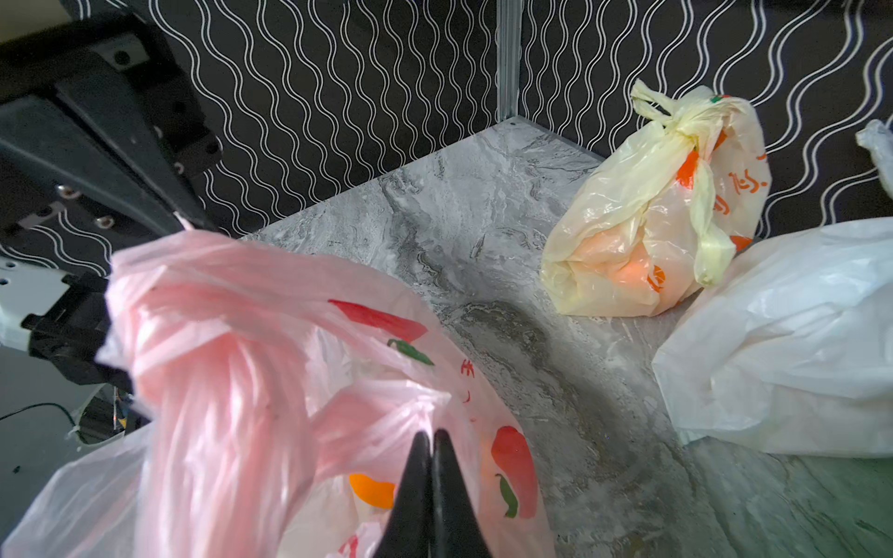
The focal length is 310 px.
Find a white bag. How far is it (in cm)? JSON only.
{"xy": [773, 363], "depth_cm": 22.1}
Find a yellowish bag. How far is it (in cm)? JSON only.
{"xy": [652, 229], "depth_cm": 30.9}
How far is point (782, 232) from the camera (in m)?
0.417
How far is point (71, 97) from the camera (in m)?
0.112
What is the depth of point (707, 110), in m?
0.273
